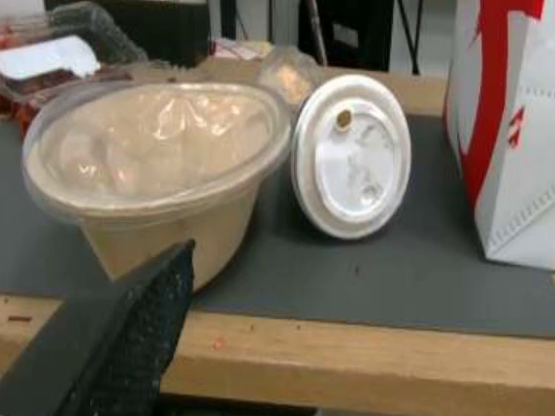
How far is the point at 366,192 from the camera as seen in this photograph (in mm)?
345

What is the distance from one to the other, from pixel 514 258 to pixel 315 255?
14.4 cm

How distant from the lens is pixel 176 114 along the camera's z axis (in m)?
0.40

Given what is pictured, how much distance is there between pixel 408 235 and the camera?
1.174 ft

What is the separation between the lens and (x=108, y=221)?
0.25 m

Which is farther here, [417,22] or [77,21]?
[417,22]

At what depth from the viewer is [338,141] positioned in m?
0.34

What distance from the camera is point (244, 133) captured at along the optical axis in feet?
1.22

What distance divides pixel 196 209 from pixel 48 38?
0.45 m

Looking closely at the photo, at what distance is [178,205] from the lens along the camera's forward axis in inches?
9.87

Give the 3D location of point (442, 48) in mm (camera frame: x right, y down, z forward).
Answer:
(966, -699, 2658)

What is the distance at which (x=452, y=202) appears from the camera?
0.41 metres

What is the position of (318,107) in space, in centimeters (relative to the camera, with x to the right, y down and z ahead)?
(3.0, -5.4, 33.6)

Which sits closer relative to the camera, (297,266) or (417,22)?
(297,266)

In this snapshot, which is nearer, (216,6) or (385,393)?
(385,393)

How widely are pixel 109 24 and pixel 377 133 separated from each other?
1.551ft

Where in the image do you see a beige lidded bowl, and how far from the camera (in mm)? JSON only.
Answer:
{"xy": [153, 167], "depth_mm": 375}

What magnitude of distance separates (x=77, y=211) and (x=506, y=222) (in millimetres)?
267
